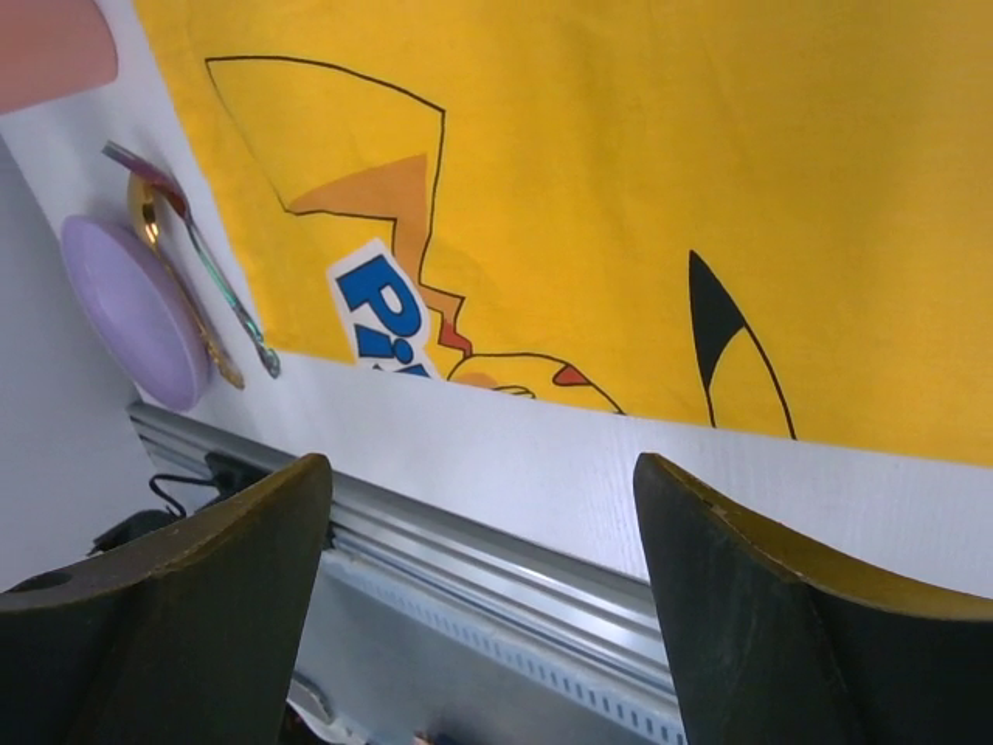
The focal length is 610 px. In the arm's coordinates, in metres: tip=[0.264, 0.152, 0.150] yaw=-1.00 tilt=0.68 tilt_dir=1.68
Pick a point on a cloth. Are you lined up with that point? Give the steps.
Cloth: pixel (702, 213)
Where the gripper would land if it went straight down: (687, 275)
Error right in the picture ≈ 0.001 m
Error up in the picture ≈ 0.026 m
Picture right, in the arm's axes = (cos(yaw), sin(yaw)) = (cos(-1.00), sin(-1.00)) = (0.540, -0.841)
Picture up, in the arm's axes = (-sin(yaw), cos(yaw)) = (0.841, 0.540)
Move = error right × picture right + error up × picture up = 0.001 × (0.540, -0.841) + 0.026 × (0.841, 0.540) = (0.022, 0.013) m
New position = tip + move = (0.264, 0.152) + (0.022, 0.013) = (0.286, 0.165) m
Distance to move = √(0.022² + 0.013²) = 0.026 m
Lined up (within 0.02 m)? 0.026 ≥ 0.02, so no
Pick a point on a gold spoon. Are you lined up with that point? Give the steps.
Gold spoon: pixel (140, 190)
Where the gripper would land if it went straight down: (687, 275)
Error right in the picture ≈ -0.425 m
Error up in the picture ≈ -0.042 m (measured in the arm's xy plane; from this camera angle, the point appears above the landing spot)
Picture right, in the arm's axes = (cos(yaw), sin(yaw)) = (cos(-1.00), sin(-1.00)) = (0.540, -0.841)
Picture up, in the arm's axes = (-sin(yaw), cos(yaw)) = (0.841, 0.540)
Move = error right × picture right + error up × picture up = -0.425 × (0.540, -0.841) + (-0.042) × (0.841, 0.540) = (-0.265, 0.335) m
New position = tip + move = (0.264, 0.152) + (-0.265, 0.335) = (-0.001, 0.487) m
Distance to move = √((-0.265)² + 0.335²) = 0.427 m
Lined up (within 0.02 m)? 0.427 ≥ 0.02, so no
